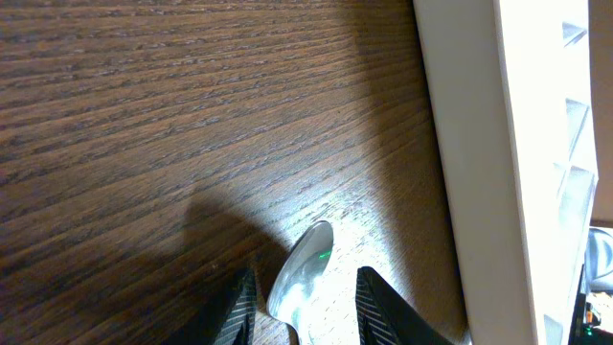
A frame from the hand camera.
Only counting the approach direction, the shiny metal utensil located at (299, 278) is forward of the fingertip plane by 1 centimeter.
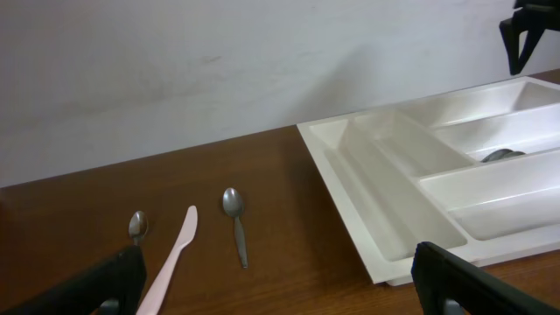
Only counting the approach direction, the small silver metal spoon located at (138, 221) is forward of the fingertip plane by 25 centimeters.
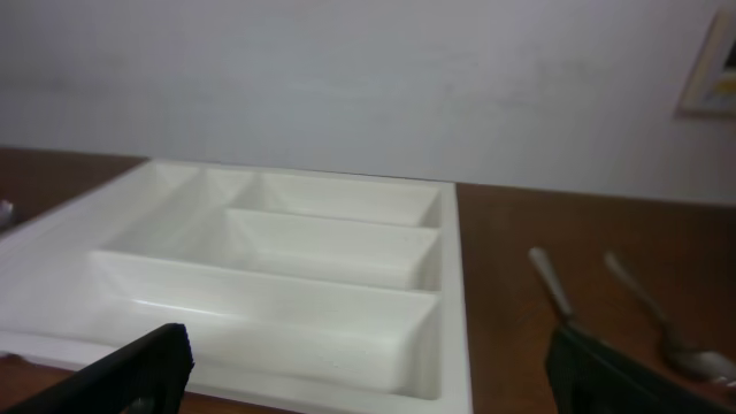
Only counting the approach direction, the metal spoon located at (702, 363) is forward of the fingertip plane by 15 centimeters.
